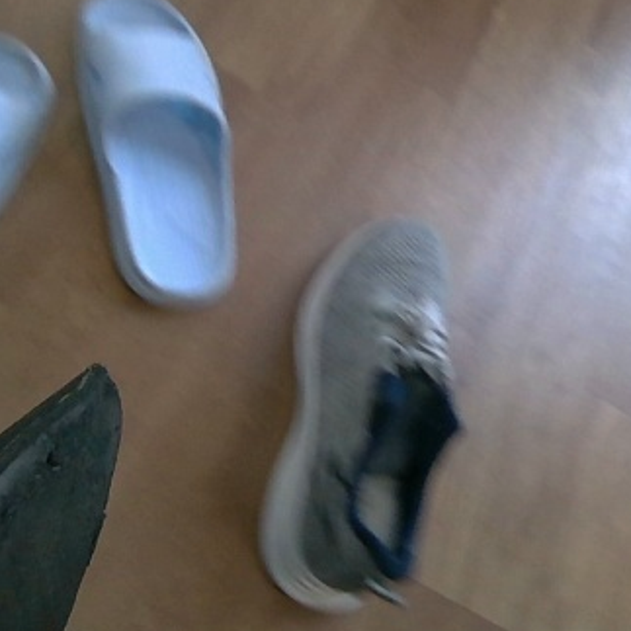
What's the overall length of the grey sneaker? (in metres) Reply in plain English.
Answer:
Maybe 0.262 meters.
